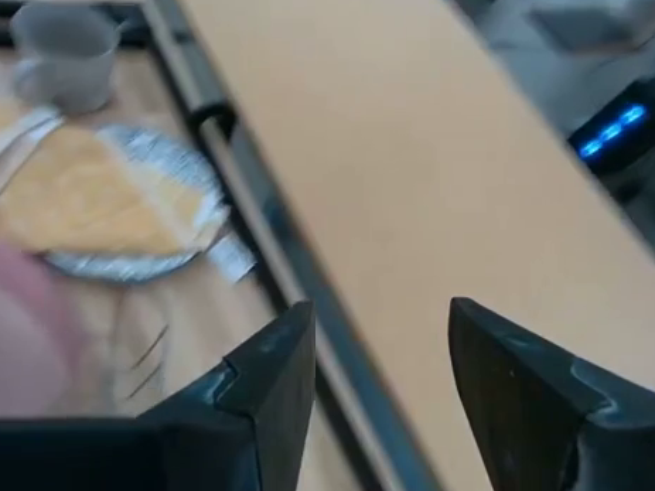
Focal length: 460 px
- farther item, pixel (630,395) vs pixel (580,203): Pixel (580,203)
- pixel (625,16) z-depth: 100.0 inches
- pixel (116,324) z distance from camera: 18.8 inches
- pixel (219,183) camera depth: 23.9 inches
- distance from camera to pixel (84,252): 19.1 inches
